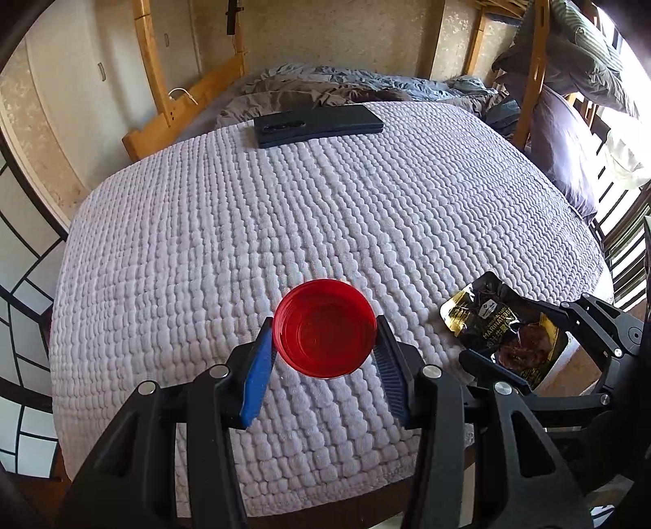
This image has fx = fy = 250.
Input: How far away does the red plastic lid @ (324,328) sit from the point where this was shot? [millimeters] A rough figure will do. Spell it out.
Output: one hundred sixteen millimetres
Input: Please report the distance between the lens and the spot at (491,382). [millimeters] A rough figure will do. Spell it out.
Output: one hundred eight millimetres
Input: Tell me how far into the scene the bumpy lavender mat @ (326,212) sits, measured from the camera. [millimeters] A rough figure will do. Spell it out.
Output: two hundred four millimetres
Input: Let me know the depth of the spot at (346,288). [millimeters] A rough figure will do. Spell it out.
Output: one hundred seventeen millimetres
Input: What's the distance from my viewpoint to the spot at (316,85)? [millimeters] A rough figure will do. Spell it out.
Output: one thousand one hundred forty-four millimetres
